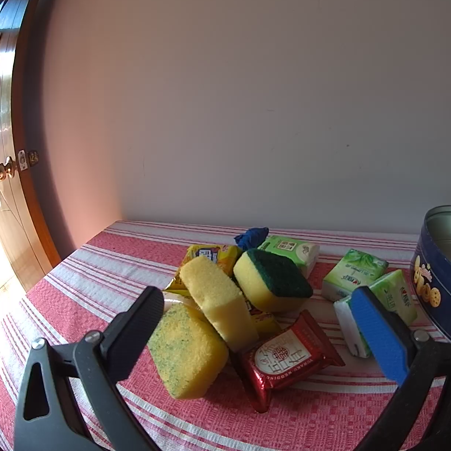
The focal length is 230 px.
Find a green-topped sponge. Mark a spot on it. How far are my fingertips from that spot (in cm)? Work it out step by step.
Where the fingertips would meet: at (257, 282), depth: about 13.1 cm
Green-topped sponge: at (268, 278), depth: about 17.6 cm
Forward = object depth - fingertip depth = 17.6 - 13.1 = 4.5 cm
Right of the fingertips: about 0.9 cm
Down from the fingertips: about 0.9 cm
Straight-line distance = sqrt(forward^2 + right^2 + down^2) = sqrt(4.5^2 + 0.9^2 + 0.9^2) = 4.7 cm
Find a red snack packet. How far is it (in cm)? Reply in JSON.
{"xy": [299, 352], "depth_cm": 13.6}
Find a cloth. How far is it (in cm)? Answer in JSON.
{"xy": [327, 411], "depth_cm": 11.5}
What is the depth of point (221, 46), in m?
0.270
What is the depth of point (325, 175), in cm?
33.0
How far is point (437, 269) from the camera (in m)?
0.168
